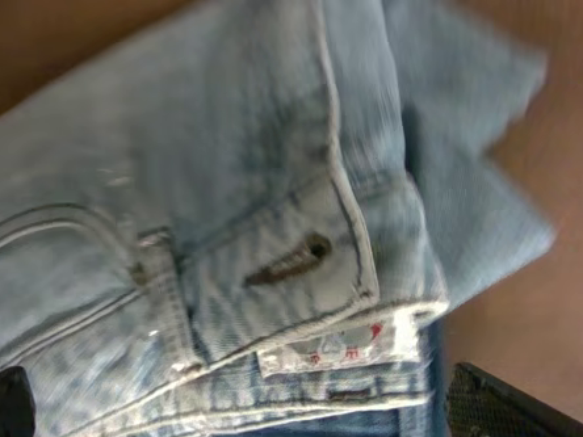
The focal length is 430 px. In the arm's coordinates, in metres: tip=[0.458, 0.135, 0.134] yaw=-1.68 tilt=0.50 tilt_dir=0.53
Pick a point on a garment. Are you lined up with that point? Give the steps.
Garment: at (74, 288)
Spot straight below the gripper: (322, 285)
Gap right in the picture ≈ -0.091 m
Gap up in the picture ≈ 0.007 m
Picture right, in the arm's axes = (cos(yaw), sin(yaw)) = (cos(-1.68), sin(-1.68)) = (-0.109, -0.994)
Picture up, in the arm's axes = (-sin(yaw), cos(yaw)) = (0.994, -0.109)
Move = gap right × picture right + gap up × picture up = -0.091 × (-0.109, -0.994) + 0.007 × (0.994, -0.109) = (0.017, 0.090) m
Goal = tip + move = (0.458, 0.135) + (0.017, 0.090) = (0.475, 0.225) m
Distance to move = √(0.017² + 0.090²) = 0.092 m
Lined up (within 0.02 m)? 0.092 ≥ 0.02, so no
